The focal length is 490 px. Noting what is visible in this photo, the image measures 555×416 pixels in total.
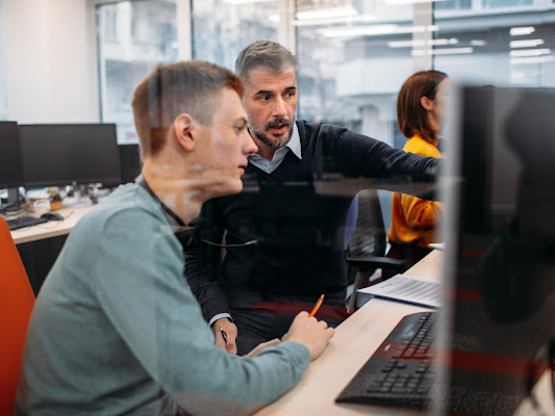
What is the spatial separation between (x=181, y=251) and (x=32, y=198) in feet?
8.63

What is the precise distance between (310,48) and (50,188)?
75.4 inches

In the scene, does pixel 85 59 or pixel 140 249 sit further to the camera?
pixel 85 59

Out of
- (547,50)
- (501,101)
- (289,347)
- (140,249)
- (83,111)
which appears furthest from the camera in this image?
(83,111)

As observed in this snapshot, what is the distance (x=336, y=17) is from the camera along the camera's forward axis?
3.39 metres

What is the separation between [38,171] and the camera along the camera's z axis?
9.51 ft

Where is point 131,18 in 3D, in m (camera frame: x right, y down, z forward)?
(-0.46, -0.60, 1.55)

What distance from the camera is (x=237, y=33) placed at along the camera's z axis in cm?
155

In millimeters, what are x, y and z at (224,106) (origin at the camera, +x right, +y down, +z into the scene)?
(-85, -162, 780)

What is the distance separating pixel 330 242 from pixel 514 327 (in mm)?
729

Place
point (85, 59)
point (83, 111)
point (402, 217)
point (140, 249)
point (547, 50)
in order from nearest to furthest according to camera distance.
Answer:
1. point (140, 249)
2. point (547, 50)
3. point (402, 217)
4. point (85, 59)
5. point (83, 111)

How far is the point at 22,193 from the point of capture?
298 centimetres

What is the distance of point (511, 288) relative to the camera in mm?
521

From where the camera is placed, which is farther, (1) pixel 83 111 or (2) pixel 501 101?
(1) pixel 83 111

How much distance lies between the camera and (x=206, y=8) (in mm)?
2221

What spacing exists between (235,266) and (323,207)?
0.98ft

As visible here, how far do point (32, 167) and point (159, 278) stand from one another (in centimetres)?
257

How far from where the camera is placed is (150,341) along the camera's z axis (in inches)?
26.4

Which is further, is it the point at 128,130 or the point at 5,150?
the point at 5,150

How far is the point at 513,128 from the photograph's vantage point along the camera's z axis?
0.48m

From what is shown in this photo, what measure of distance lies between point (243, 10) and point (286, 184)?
3.73 feet

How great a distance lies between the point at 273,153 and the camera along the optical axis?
1.18 m

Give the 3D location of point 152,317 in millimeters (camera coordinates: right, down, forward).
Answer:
(-170, 150, 668)
